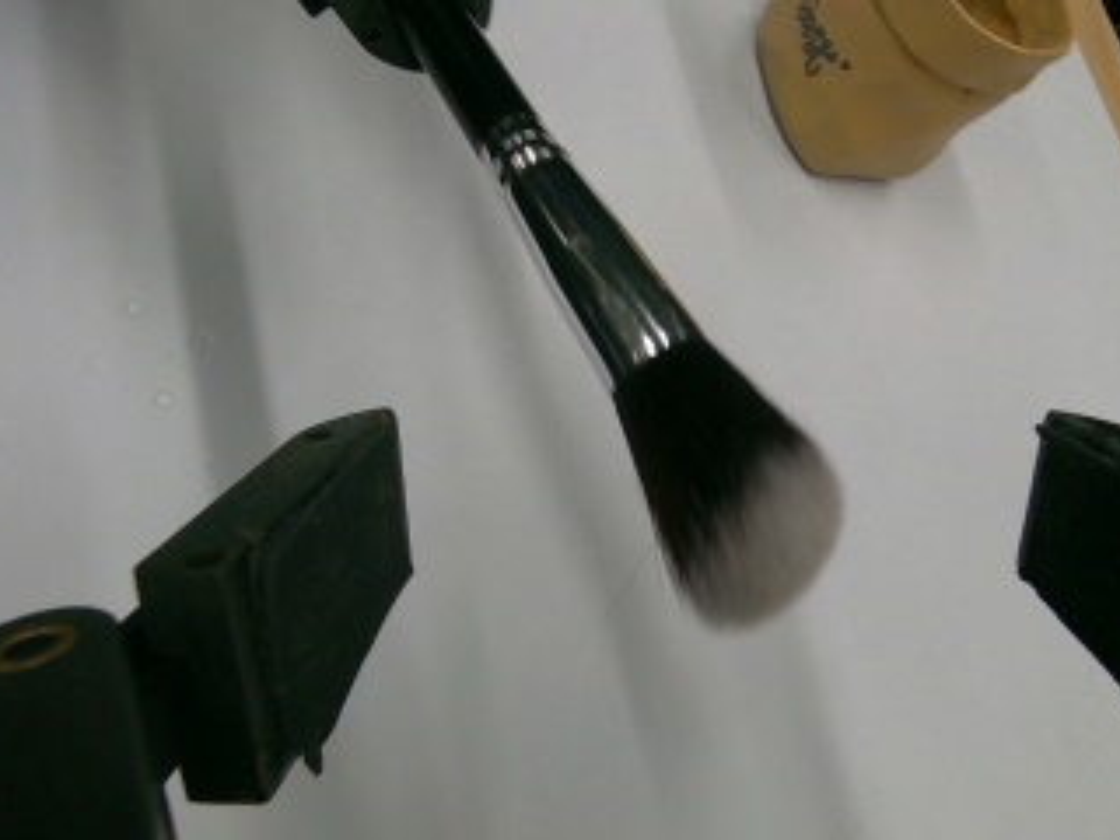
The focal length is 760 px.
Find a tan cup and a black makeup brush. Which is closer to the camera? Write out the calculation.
Tan cup: at (887, 71), depth ≈ 23.6 cm
Black makeup brush: at (733, 467), depth ≈ 9.9 cm
Comparison: 9.9 < 23.6
Closer to the camera: black makeup brush
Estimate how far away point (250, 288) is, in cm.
18.1
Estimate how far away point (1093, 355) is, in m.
0.327
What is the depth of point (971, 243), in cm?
31.0
